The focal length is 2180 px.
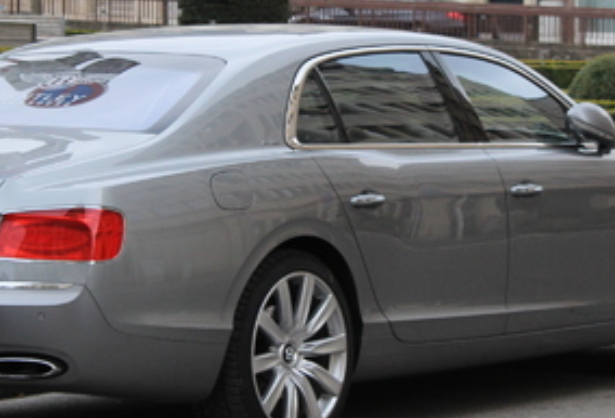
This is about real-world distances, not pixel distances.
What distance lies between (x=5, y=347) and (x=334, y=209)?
1.44m

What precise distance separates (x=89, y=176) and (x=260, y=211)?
68 cm

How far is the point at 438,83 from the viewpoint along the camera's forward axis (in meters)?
8.79

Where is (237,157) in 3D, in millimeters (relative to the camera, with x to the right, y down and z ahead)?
(-247, -182, 7652)

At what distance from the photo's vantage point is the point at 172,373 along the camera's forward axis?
24.0ft

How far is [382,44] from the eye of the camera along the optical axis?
8.65m

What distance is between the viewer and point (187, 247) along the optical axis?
7.30 m

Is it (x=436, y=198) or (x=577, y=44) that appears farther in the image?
(x=577, y=44)

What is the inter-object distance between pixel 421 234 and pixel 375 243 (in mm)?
291

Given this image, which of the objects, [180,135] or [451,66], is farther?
[451,66]

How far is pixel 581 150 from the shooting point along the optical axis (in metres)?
9.35

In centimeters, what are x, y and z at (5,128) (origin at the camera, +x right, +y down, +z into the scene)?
(-109, -29, 788)

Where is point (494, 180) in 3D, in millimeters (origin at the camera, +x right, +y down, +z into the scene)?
(750, -113, 8733)

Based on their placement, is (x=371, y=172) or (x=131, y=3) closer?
(x=371, y=172)

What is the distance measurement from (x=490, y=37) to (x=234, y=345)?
38.2 metres

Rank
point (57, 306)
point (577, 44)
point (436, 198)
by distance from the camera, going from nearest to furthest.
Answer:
point (57, 306) < point (436, 198) < point (577, 44)

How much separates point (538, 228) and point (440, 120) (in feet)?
2.15

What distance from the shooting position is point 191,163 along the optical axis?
7.48 m

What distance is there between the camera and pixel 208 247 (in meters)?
7.37

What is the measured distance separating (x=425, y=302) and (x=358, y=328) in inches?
16.0

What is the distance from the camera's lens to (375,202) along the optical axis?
26.5ft

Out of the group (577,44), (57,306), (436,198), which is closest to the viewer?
(57,306)

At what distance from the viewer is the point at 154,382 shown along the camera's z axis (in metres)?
7.27
